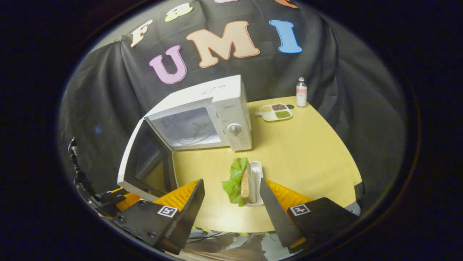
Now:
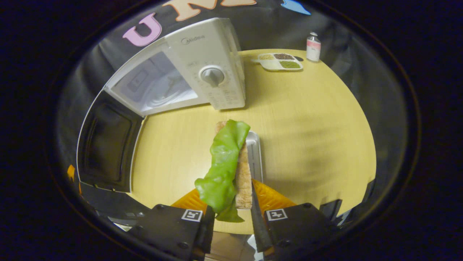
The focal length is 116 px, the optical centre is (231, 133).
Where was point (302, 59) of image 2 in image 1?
[293, 106]
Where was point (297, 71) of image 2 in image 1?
[288, 119]
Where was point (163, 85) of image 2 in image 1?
[190, 128]
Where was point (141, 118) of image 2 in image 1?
[171, 151]
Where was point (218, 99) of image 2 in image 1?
[235, 144]
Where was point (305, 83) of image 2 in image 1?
[293, 128]
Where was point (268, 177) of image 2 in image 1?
[269, 190]
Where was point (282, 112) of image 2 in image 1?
[276, 151]
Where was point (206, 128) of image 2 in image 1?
[226, 162]
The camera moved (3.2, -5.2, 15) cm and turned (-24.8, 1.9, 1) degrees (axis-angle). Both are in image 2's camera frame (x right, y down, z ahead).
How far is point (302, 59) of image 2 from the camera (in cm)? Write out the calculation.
Same point in image 1: (293, 106)
Lens distortion: too large to triangulate
Estimated depth ~ 33.4 cm
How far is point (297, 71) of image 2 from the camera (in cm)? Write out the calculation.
Same point in image 1: (288, 119)
Lens distortion: too large to triangulate
Estimated depth ~ 31.2 cm
